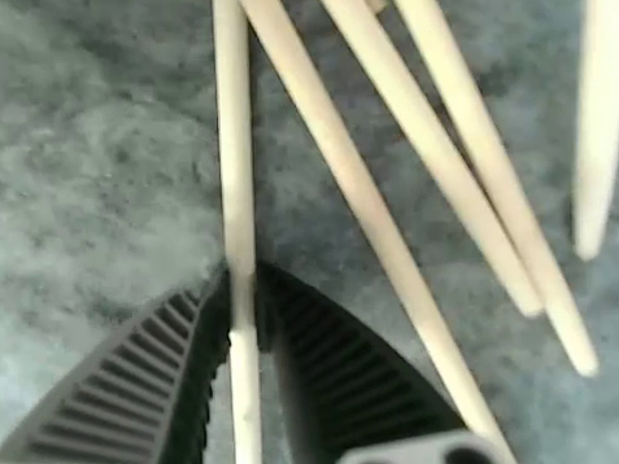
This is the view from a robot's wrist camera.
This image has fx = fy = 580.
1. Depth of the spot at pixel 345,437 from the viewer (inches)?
3.4 inches.
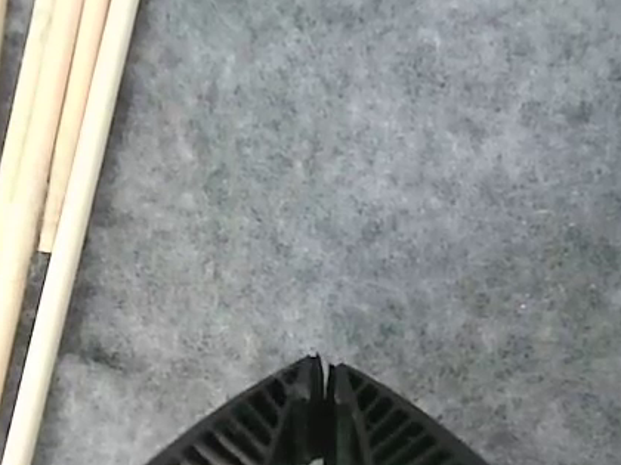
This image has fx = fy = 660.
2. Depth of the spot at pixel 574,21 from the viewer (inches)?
5.7 inches.
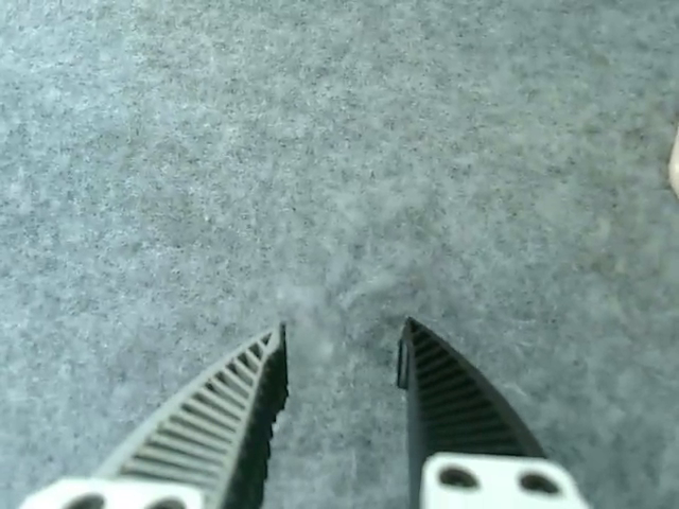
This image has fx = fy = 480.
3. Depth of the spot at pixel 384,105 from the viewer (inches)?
7.7 inches.
